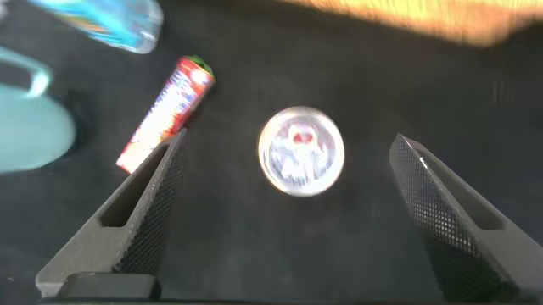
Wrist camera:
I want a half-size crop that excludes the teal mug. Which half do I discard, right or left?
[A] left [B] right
A
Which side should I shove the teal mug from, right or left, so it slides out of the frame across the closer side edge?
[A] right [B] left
A
